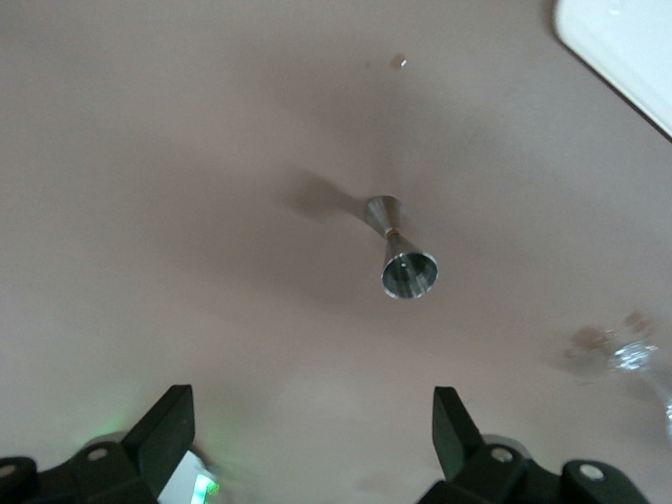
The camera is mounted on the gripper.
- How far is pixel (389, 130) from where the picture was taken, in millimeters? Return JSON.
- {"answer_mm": 383}
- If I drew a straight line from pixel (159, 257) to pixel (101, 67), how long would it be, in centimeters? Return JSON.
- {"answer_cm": 18.5}
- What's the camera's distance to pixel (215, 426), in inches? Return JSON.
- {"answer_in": 23.4}
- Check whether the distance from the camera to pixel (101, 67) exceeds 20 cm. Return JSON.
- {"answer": true}
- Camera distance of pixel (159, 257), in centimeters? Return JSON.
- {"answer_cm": 42.8}
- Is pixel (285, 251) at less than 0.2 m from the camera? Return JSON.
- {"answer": false}
